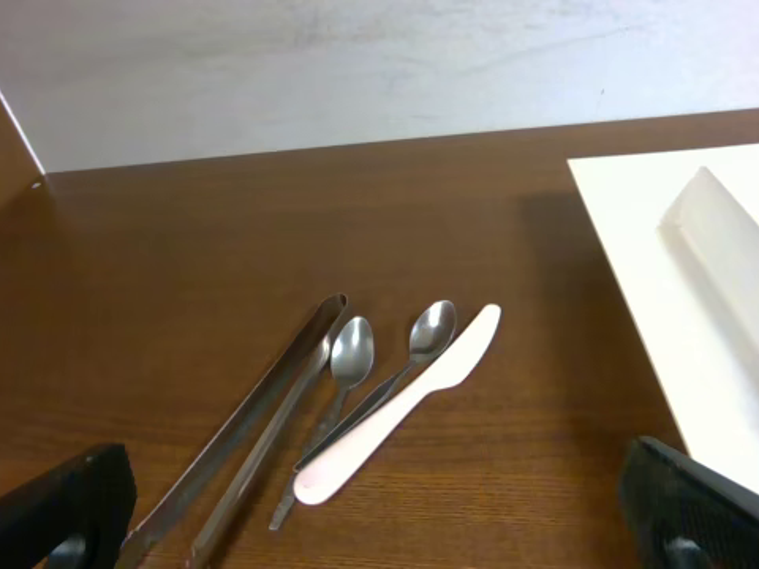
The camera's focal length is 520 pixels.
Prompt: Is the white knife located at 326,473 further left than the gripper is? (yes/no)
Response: Yes.

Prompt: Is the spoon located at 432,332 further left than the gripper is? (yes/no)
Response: No.

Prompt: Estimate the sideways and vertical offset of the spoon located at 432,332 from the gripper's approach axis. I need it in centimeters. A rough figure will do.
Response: Right: 3 centimeters, down: 9 centimeters.

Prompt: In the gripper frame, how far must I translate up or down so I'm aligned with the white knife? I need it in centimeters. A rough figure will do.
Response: Down: 13 centimeters.

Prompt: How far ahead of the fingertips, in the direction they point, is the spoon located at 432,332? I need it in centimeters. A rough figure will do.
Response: Roughly 20 centimeters.

